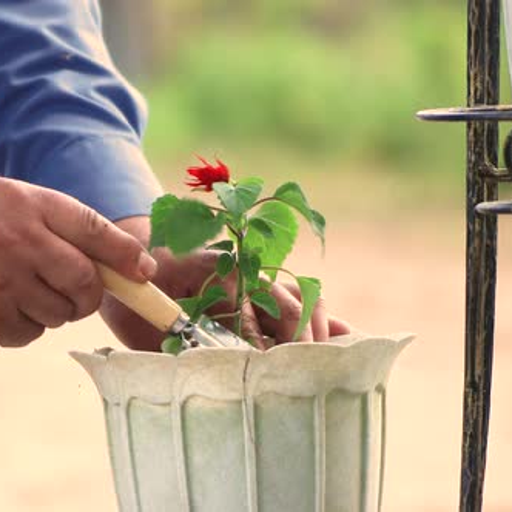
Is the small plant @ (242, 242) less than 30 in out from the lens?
no
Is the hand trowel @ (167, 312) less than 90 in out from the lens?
yes
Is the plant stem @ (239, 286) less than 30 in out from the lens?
no
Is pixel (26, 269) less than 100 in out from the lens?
yes
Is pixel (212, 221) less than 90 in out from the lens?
yes
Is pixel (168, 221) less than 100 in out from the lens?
yes
